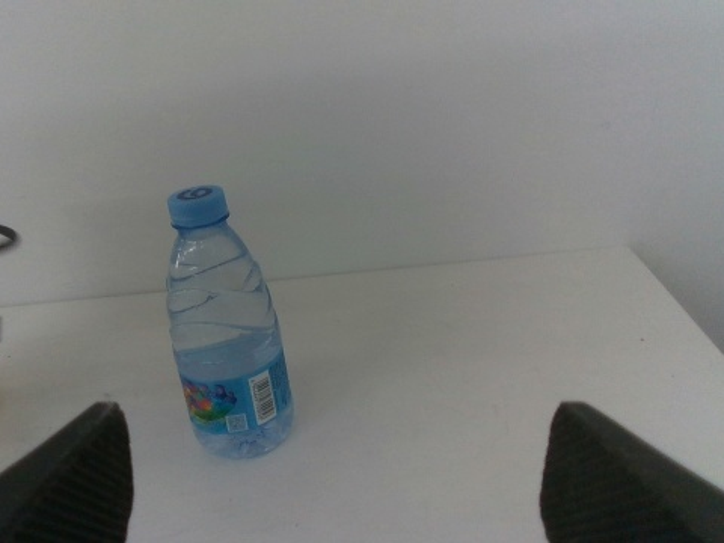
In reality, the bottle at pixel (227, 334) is 6.1 cm wide.
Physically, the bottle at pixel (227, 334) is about 16.6 cm in length.
